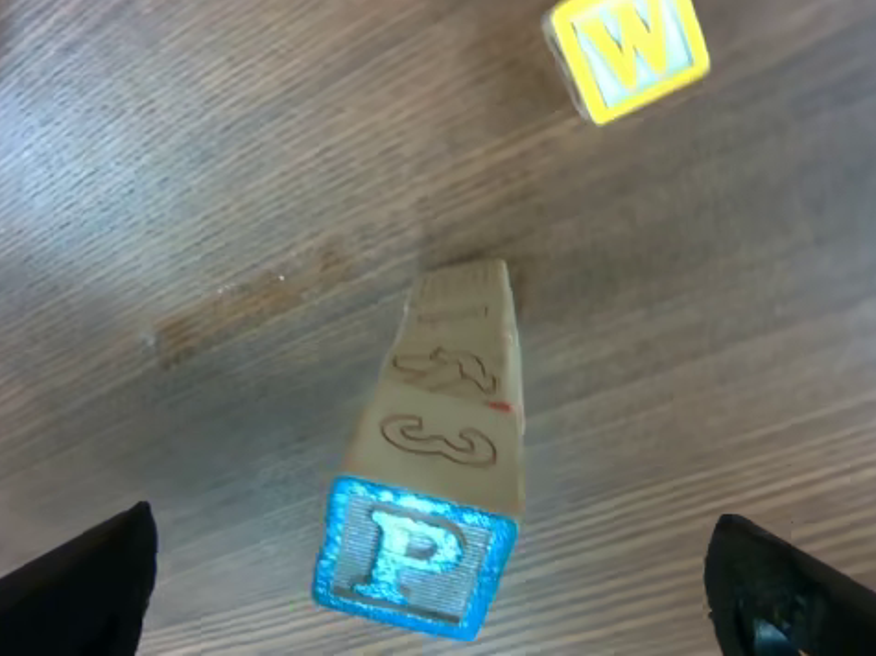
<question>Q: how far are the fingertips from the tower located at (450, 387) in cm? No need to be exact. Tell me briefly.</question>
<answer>The gap is 4 cm.</answer>
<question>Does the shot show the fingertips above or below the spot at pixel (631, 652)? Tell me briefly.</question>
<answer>The fingertips appear above the spot at pixel (631, 652) in the shot.</answer>
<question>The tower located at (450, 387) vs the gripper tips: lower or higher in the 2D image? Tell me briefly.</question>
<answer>The tower located at (450, 387) is higher in the 2D image.</answer>
